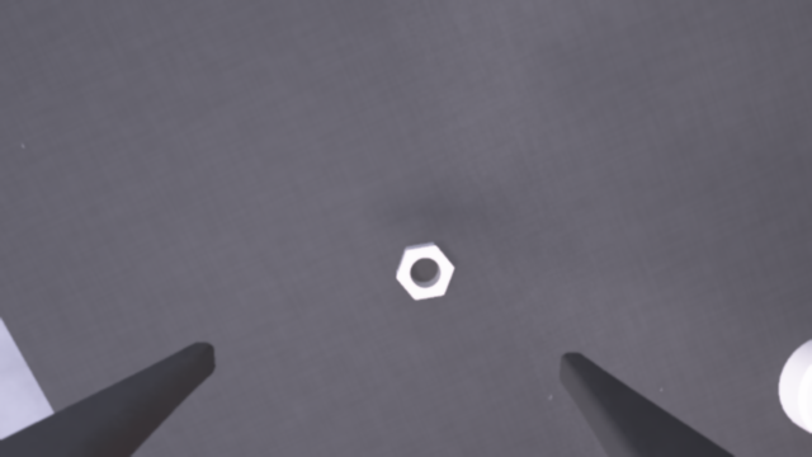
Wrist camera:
1. How far in front of the tool tip does the spot at pixel column 763, row 401 sit along the approach axis, ignoring sideways offset?
8.8 inches in the pointing direction.
2. For the next grasp on the nut at column 432, row 284, shift left or shift right?
Right, I think.
3. If the end effector travels 16 inches straight along where it's pointed, does it stop short of the nut at column 432, row 284? (yes/no)
No.
4. Distance the end effector must still advance to come level with the spot at pixel column 88, row 264?
Approx. 7.6 inches.
5. In order to align with the spot at pixel column 763, row 401, should the arm translate left or right?
From what I can see, right.
